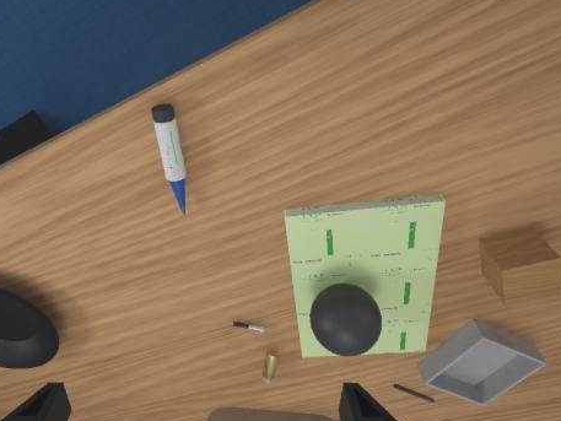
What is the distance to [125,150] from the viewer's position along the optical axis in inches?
12.24

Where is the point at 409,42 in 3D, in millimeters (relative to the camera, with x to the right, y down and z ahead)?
(88, -118, 274)

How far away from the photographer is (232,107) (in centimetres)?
29.4

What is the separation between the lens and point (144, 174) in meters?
0.32

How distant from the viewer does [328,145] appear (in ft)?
1.03

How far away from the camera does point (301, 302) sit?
39.7 centimetres

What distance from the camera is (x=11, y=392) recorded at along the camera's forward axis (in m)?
0.50

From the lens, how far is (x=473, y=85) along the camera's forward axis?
0.961ft

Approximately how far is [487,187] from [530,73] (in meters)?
0.09

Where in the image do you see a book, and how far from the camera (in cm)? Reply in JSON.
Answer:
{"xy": [370, 259], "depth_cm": 36.7}

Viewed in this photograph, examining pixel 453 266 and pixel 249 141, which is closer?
pixel 249 141

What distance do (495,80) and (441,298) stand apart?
0.726 feet

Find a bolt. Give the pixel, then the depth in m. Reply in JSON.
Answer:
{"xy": [249, 327], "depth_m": 0.424}

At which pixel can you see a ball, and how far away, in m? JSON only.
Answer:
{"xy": [345, 319], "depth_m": 0.333}

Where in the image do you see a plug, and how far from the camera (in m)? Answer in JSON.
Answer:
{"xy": [270, 365], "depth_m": 0.447}

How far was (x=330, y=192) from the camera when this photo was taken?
0.34 metres

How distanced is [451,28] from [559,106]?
0.348 feet

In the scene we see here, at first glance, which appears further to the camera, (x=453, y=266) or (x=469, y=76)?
(x=453, y=266)

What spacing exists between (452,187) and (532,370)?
0.24 metres

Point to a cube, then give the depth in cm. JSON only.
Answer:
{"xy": [521, 265], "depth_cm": 33.4}

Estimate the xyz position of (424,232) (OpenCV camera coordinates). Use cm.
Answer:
(12.4, 1.9, 35.2)

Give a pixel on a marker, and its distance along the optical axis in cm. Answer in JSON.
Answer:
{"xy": [171, 150], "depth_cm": 29.5}
